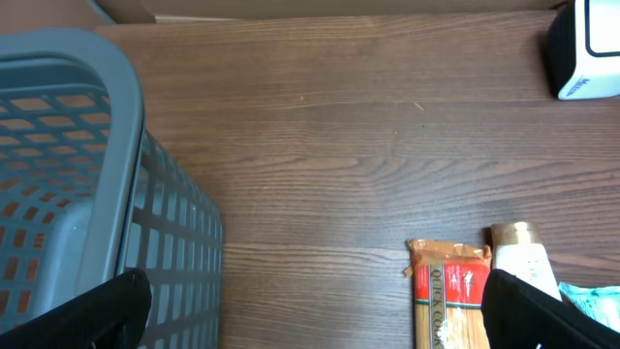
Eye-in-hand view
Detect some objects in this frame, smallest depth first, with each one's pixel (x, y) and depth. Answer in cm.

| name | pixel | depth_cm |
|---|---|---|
| teal plastic packet | [602, 304] | 32.9 |
| white tube | [519, 251] | 34.2 |
| blue plastic basket | [88, 196] | 40.7 |

